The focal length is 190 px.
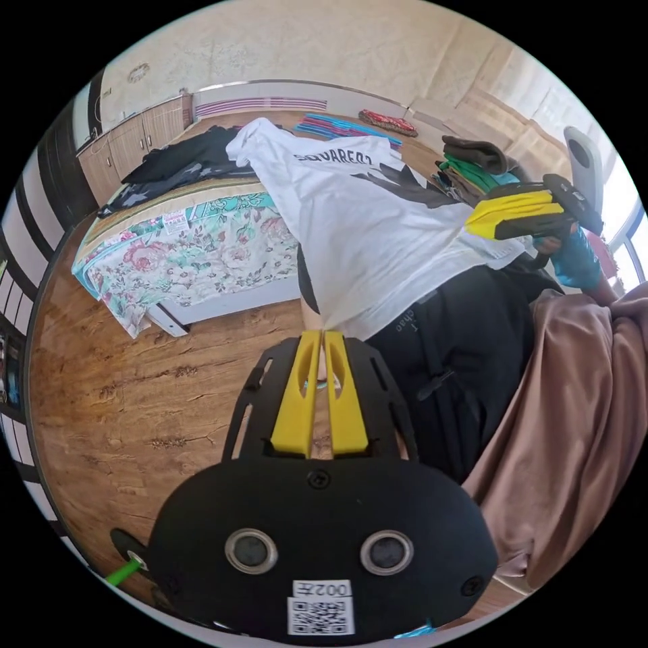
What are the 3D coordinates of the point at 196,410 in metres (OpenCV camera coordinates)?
(-0.481, 0.299, 0.562)

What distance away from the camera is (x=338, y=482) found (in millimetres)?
45

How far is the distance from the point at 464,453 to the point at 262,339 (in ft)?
2.350

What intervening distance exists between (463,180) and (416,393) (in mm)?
687

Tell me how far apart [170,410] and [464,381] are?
33.63 inches

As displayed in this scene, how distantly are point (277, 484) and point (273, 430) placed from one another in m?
0.023

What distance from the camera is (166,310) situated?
0.499 metres

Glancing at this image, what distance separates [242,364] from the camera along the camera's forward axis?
26.30 inches

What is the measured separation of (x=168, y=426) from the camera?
1.671 feet

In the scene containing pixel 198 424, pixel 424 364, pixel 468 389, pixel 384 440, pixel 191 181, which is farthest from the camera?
pixel 198 424

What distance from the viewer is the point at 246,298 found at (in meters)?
0.605

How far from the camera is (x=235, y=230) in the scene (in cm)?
33.0

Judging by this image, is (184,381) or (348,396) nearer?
(348,396)

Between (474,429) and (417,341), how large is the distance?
80 millimetres

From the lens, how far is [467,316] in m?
0.128

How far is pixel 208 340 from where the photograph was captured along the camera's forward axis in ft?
2.217

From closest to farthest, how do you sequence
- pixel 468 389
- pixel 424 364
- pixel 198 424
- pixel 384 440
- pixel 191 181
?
pixel 384 440 → pixel 468 389 → pixel 424 364 → pixel 191 181 → pixel 198 424

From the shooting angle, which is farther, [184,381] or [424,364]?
[184,381]

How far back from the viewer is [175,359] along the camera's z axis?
24.23 inches

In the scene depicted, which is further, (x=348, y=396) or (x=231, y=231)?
(x=231, y=231)

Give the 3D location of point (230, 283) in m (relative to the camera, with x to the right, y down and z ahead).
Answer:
(-0.254, -0.119, 0.455)

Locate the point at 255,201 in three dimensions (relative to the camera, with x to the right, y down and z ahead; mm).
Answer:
(-134, -235, 293)

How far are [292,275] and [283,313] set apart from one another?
27.3 centimetres
